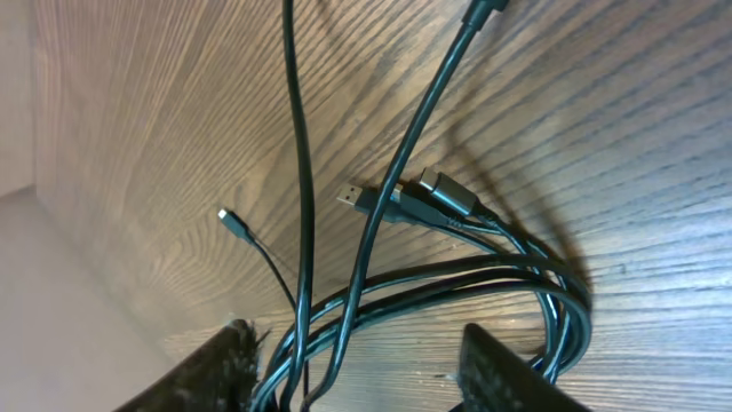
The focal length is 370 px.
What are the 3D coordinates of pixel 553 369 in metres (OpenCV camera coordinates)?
(0.099, 0.086, 0.191)

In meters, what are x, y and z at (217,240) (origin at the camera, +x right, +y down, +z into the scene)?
(-0.146, 0.037, 0.374)

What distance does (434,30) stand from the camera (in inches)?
6.25

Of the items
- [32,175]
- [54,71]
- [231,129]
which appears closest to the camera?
[231,129]

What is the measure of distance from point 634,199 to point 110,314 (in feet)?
2.997

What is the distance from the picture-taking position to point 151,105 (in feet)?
1.039

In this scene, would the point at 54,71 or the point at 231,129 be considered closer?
the point at 231,129

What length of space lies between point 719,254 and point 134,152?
45.1 cm

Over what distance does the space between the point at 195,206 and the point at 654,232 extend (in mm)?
356

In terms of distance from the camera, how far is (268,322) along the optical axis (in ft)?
1.333

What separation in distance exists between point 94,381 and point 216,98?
2.454ft

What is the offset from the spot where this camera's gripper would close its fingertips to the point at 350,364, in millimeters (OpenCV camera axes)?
(-11, 116, 254)

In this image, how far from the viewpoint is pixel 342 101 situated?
0.204 metres

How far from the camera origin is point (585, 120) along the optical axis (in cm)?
14.4

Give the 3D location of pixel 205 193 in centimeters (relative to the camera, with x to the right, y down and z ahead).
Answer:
(-14.4, -0.9, 34.0)

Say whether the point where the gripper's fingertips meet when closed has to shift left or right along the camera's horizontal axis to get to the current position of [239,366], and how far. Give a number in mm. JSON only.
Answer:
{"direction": "left", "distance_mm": 26}

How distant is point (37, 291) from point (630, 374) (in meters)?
0.920

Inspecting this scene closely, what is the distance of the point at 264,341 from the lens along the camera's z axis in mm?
439

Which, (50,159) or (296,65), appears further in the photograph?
(50,159)

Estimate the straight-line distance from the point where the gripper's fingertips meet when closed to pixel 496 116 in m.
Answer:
0.116

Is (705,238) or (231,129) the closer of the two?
(705,238)

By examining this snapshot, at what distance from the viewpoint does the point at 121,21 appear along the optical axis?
280 mm

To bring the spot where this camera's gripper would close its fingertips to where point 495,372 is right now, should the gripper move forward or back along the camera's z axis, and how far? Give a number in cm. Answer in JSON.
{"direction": "back", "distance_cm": 2.2}

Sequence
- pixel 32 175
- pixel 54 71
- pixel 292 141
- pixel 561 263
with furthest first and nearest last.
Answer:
pixel 32 175
pixel 54 71
pixel 292 141
pixel 561 263

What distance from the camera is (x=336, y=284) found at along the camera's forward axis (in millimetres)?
294

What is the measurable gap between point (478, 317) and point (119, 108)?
1.198ft

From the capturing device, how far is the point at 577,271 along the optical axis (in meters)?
0.177
